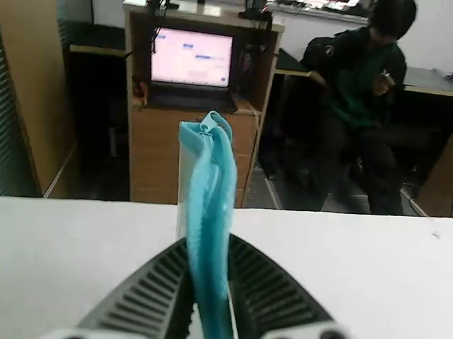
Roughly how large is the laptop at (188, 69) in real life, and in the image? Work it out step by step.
True size ≈ 32.2 cm
Edges: (151, 67), (229, 73)
Apparent size = √((229 − 151)² + (73 − 67)²) = 78 px
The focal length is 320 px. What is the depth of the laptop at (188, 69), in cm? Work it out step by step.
Depth = focal length × true size / apparent size = 320 × 32.2 / 78 = 132.1 cm
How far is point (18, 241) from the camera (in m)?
0.377
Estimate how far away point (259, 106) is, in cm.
132.6
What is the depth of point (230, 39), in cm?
127.1
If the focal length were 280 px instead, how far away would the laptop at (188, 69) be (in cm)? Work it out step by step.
Depth = focal length × true size / apparent size = 280 × 32.2 / 78 = 115.6 cm
